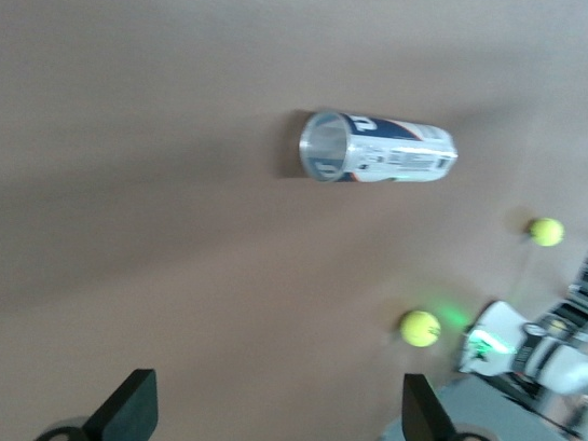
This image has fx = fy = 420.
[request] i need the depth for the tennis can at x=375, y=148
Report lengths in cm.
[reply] 45.2 cm
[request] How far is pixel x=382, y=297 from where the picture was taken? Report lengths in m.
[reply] 0.711 m
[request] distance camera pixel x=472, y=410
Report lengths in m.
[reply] 1.049 m
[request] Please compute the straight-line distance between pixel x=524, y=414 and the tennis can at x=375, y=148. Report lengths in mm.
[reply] 957 mm
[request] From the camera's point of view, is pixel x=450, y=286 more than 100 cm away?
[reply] no
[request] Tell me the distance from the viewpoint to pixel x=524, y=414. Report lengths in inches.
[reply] 40.4 in
